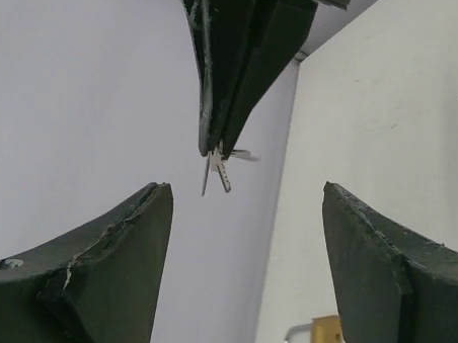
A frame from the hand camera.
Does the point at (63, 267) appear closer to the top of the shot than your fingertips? No.
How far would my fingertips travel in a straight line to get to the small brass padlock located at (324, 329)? Distance is 0.433 meters.
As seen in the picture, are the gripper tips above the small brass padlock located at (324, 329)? Yes.
